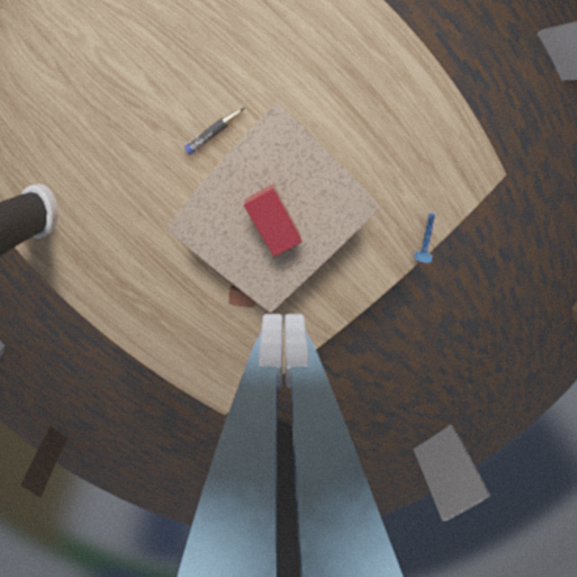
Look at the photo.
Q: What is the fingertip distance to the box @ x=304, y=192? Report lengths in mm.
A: 205 millimetres
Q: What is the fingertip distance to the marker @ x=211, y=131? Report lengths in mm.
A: 305 millimetres
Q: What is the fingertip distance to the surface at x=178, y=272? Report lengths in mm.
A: 348 millimetres
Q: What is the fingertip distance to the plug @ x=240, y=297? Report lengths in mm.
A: 320 millimetres
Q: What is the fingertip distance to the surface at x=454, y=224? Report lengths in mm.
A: 413 millimetres
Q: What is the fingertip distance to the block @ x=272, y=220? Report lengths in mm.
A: 164 millimetres
